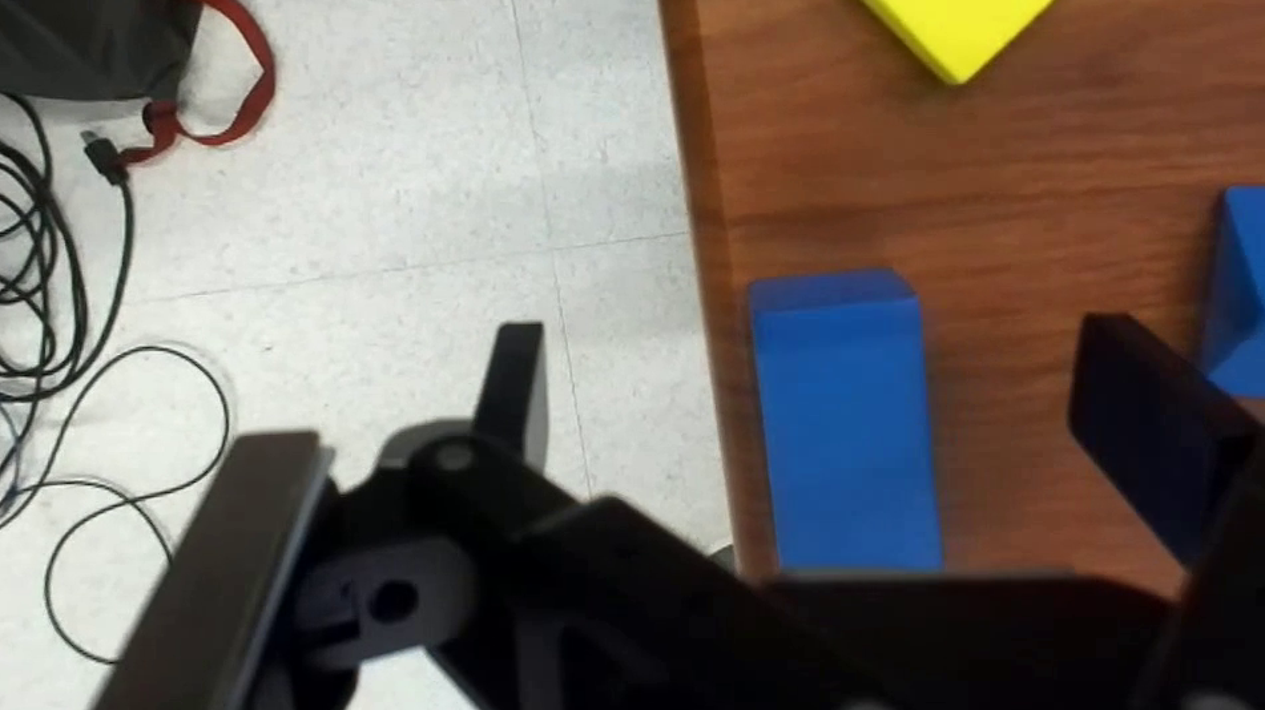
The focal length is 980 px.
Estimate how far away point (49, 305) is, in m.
1.02
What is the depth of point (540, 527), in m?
0.09
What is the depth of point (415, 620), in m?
0.12
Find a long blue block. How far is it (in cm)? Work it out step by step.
Position in the image: (836, 322)
Edges: (763, 432), (929, 417)
Apparent span = √((929 - 763)² + (432 - 417)²) = 167 px
True span ≈ 2.7 cm
Distance = focal length × true span / apparent span = 980 × 2.7 / 167 = 15.8 cm
